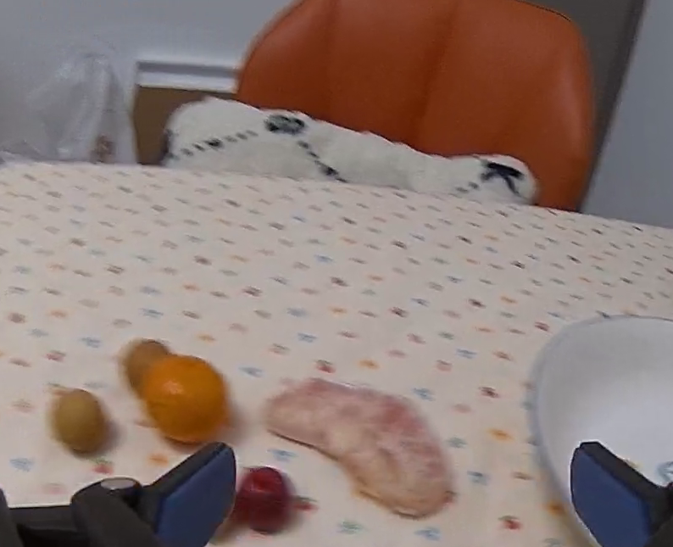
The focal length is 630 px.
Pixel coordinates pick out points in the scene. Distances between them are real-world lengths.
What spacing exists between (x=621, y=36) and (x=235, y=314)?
66.35 inches

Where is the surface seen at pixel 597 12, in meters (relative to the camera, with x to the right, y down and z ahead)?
(0.721, -0.754, 1.576)

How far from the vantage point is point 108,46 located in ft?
5.246

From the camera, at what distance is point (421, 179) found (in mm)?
750

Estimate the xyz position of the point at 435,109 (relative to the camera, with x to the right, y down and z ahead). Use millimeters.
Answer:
(131, -223, 831)

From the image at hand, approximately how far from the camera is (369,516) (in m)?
0.248

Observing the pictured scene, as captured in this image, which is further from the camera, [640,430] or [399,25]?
[399,25]

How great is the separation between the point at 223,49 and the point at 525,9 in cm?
105.1

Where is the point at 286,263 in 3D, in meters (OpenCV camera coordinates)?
(-0.032, -0.007, 0.410)

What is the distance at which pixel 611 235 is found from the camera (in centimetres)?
52.6

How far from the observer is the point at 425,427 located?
10.60 inches

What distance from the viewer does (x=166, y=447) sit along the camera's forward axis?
0.874 ft

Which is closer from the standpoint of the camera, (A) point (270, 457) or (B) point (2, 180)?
(A) point (270, 457)

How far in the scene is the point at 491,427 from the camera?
30.0cm

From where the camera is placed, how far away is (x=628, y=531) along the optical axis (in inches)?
3.97

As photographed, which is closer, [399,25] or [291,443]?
[291,443]

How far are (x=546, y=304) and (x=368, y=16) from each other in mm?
565

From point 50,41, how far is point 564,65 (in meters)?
1.443

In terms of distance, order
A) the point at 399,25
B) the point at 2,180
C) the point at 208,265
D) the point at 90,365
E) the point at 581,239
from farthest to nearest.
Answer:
the point at 399,25, the point at 581,239, the point at 2,180, the point at 208,265, the point at 90,365

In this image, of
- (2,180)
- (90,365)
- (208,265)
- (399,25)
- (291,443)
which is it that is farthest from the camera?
(399,25)

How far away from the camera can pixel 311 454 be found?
0.274m

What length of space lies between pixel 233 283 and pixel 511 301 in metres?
0.180

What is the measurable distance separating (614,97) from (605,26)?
222 mm
